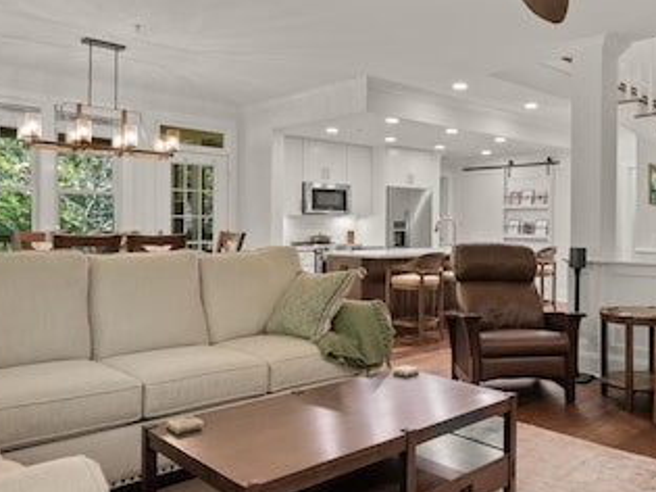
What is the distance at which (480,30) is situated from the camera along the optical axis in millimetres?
4719

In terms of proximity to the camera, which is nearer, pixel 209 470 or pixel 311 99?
pixel 209 470

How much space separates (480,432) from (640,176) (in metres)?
4.42

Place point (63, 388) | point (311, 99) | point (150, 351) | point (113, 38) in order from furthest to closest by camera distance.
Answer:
1. point (311, 99)
2. point (113, 38)
3. point (150, 351)
4. point (63, 388)

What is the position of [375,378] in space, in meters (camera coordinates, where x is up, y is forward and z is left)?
(-0.64, 3.00, -0.25)

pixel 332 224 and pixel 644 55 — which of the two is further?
pixel 332 224

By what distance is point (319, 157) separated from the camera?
8609 mm

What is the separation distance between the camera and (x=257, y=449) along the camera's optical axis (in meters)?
2.11

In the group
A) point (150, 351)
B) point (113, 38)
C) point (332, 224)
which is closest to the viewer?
point (150, 351)

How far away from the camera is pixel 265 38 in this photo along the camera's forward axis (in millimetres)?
5338

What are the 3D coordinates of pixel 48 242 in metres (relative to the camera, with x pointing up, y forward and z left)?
(0.04, 5.68, 2.29)

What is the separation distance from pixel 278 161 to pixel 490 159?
4312 mm

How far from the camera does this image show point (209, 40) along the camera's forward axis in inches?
217

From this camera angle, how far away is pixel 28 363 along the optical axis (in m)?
3.15

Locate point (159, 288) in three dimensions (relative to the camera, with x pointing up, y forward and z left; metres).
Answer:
(-0.23, 3.57, 0.88)

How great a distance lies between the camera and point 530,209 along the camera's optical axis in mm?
10024

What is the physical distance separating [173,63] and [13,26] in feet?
4.63

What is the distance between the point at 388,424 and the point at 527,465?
3.43ft

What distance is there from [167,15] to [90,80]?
232cm

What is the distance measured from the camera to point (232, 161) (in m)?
8.58

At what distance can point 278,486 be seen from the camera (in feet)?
6.07

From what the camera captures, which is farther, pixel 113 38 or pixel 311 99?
pixel 311 99

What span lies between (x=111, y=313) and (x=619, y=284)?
3.60 m
